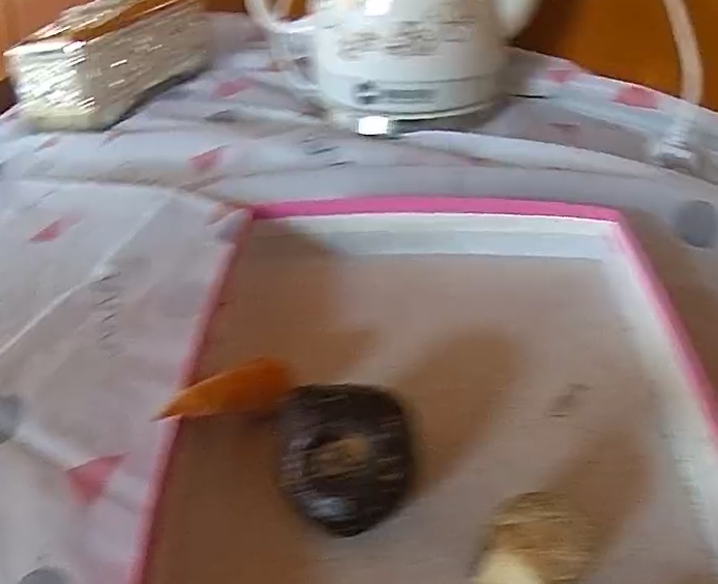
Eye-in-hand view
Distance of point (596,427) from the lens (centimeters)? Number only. 23.0
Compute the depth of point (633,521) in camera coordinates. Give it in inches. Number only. 7.7
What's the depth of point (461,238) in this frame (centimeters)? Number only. 32.3
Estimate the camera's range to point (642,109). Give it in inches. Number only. 18.9
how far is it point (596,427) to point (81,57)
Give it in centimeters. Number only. 49.8
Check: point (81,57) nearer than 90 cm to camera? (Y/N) Y.
